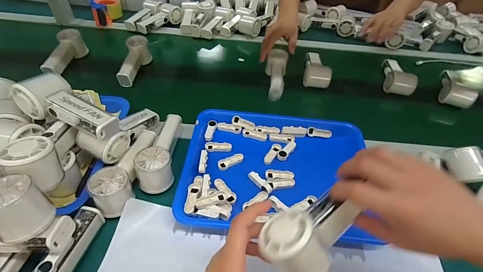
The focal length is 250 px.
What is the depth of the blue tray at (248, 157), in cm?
45.5
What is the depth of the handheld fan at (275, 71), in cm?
63.5
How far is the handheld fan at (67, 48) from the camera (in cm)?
63.3
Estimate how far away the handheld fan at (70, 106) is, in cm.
38.0
